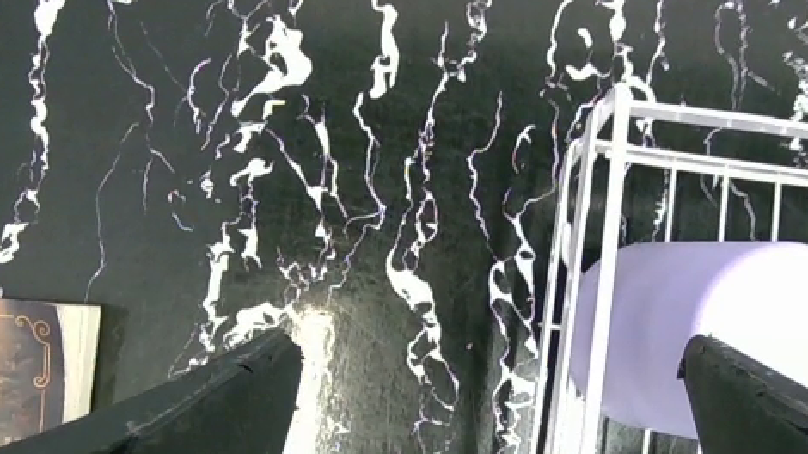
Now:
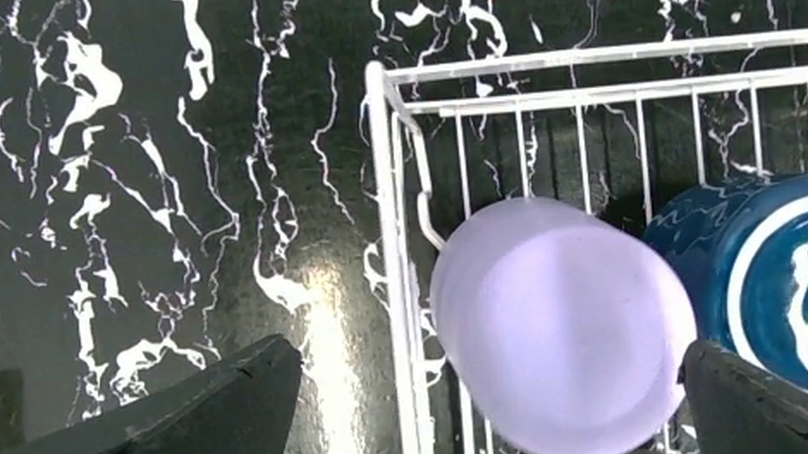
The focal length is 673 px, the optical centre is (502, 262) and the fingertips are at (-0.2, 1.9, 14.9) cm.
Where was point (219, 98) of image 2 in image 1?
[394, 102]
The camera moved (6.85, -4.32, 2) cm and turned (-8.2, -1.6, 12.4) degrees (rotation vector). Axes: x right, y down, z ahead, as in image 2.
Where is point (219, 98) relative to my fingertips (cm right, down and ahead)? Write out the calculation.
Same point in image 1: (394, 102)
Lens distortion: small
Without the rotation = (394, 102) rotated by (8.2, 1.6, -12.4) degrees = (365, 24)
Disparity in x = 365 - 219 = 146 px
Pixels from centre = 365 - 502 = -137 px
Depth = (focal length * move right - pixels from centre * move ahead) / disparity = (673 * 6.85 - (-137) * 2) / 146 = (4610.05 - (-274)) / 146 = 4884.05 / 146 = 33.5 cm
Right of the camera ≈ -14.2 cm
Down from the camera ≈ -8.2 cm
From the fingertips = (right, down, depth) - fingertips = (-14.2, -8.2, 33.5) - (-0.2, 1.9, 14.9) = (-14.0, -10.1, 18.6) cm
Between the fingers? no
